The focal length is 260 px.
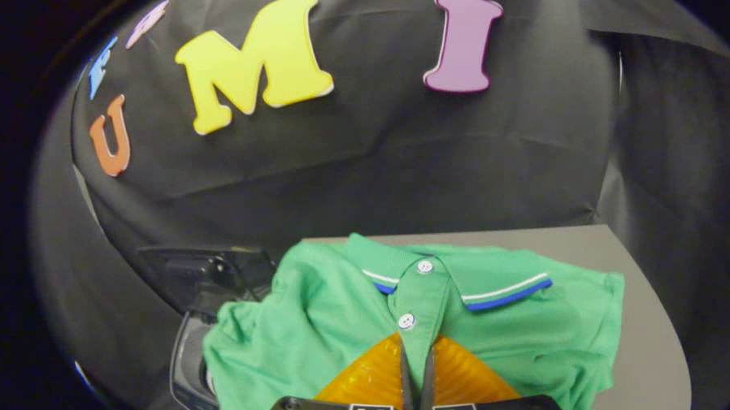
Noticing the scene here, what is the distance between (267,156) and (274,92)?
6.82 inches

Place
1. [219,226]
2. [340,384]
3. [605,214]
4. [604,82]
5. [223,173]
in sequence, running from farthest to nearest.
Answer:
[219,226] → [223,173] → [605,214] → [604,82] → [340,384]

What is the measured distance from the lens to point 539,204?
528mm

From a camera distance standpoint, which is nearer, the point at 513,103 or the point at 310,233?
the point at 513,103

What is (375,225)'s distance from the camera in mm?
685

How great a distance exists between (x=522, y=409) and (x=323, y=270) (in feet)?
0.585

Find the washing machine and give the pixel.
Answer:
(196, 357)

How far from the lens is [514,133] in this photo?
486mm

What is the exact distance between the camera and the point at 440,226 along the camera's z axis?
668mm

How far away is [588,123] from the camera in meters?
0.376

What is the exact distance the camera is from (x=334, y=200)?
649 millimetres

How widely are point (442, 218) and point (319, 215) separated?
1.051 feet

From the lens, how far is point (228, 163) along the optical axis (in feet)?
1.962

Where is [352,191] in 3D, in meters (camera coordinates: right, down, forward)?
(-0.031, -0.038, 0.629)

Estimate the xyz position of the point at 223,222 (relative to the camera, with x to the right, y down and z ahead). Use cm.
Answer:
(-43.8, 4.9, 71.6)

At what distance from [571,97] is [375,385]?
2.018 ft

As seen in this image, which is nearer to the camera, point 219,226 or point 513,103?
point 513,103

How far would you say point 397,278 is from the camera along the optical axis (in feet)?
0.576

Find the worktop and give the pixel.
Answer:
[648, 357]
